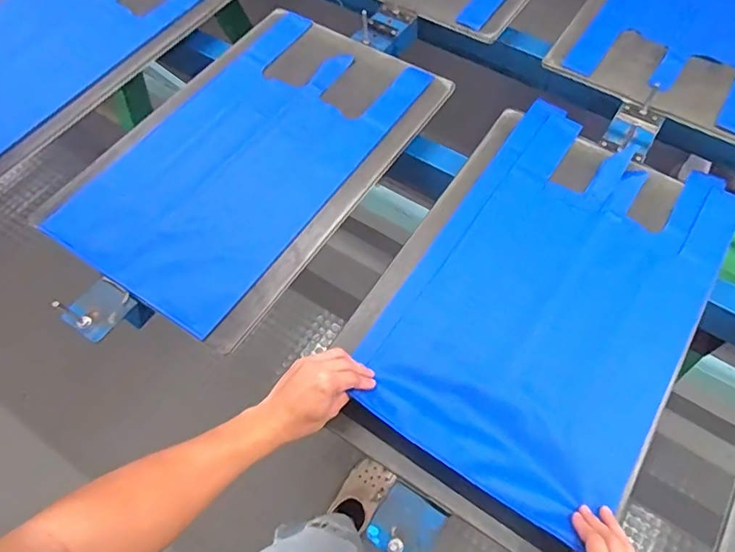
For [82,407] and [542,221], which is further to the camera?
[82,407]

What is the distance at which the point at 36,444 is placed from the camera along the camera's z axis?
75.42 inches

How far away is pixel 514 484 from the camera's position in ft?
1.84

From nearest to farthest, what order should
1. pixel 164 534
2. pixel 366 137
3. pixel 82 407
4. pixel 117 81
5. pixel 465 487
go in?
pixel 164 534
pixel 465 487
pixel 366 137
pixel 117 81
pixel 82 407

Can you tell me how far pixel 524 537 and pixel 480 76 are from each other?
2.871 ft

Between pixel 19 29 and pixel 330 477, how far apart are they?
3.987 feet

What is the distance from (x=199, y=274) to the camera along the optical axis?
754 mm

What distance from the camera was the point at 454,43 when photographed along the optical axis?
101.9 cm

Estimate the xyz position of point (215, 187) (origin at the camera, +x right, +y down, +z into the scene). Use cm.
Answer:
(-23.6, -13.9, 81.2)

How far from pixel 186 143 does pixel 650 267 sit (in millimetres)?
749

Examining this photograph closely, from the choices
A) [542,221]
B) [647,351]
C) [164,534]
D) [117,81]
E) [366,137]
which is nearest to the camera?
[164,534]

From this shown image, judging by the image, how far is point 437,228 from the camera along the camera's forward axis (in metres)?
0.75

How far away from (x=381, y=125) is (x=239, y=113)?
0.795 feet

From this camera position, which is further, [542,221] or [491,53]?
[491,53]

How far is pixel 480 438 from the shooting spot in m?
0.60

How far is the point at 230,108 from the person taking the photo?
887 millimetres

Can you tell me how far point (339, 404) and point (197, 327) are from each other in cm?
23.2

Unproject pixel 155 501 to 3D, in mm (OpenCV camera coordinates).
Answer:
(-182, 195, 447)

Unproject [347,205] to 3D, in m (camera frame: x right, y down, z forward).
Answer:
(-0.028, -0.109, 0.784)

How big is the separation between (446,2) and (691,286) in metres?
0.72

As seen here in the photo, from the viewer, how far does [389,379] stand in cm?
64.3

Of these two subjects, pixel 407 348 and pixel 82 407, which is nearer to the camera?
pixel 407 348

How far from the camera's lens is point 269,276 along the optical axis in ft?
2.40
